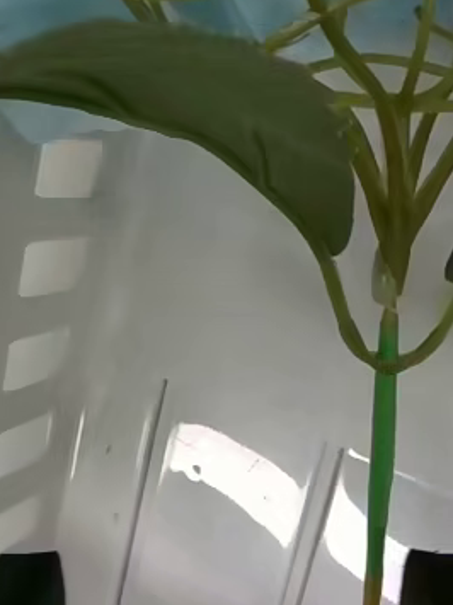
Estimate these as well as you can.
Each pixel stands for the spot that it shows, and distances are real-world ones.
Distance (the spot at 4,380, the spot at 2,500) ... 38 mm.
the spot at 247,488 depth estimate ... 180 mm.
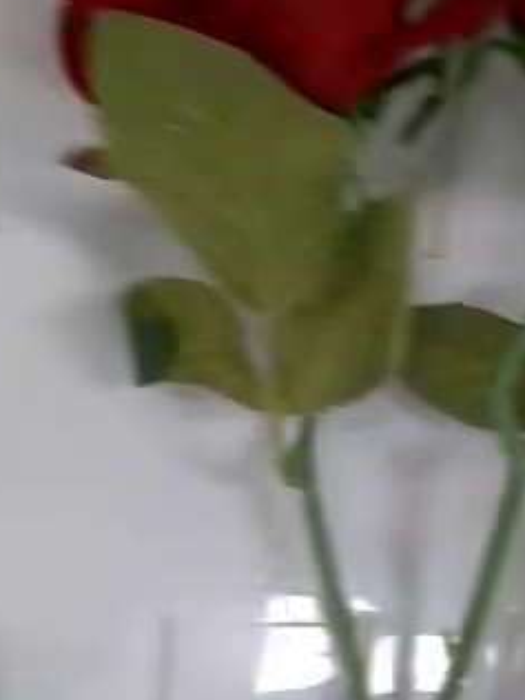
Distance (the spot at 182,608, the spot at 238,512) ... 33 mm.
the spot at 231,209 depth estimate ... 168 mm.
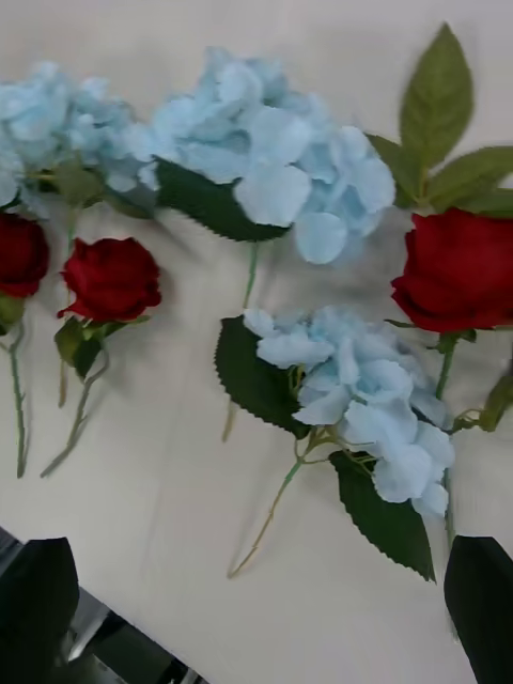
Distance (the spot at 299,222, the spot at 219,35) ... 192 mm.
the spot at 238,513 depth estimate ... 383 mm.
